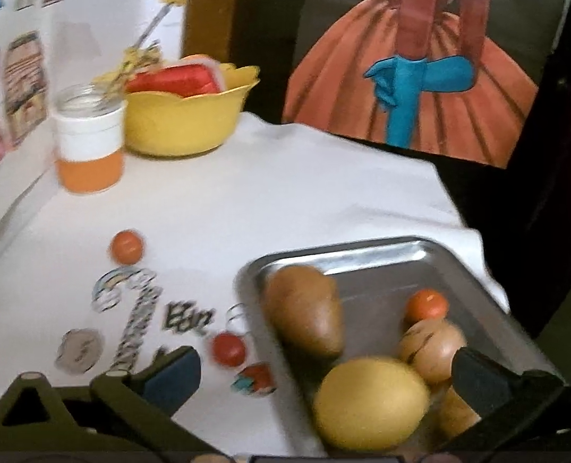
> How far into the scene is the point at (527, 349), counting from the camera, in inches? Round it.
It's about 10in away.
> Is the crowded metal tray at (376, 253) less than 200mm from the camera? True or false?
False.
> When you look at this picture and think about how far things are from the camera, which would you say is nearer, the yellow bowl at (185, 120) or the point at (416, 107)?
That would be the yellow bowl at (185, 120).
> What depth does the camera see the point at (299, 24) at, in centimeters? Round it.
It's about 74cm away.
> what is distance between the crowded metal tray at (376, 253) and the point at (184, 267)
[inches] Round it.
Close to 7in.
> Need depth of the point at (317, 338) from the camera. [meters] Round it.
That's 0.25m.
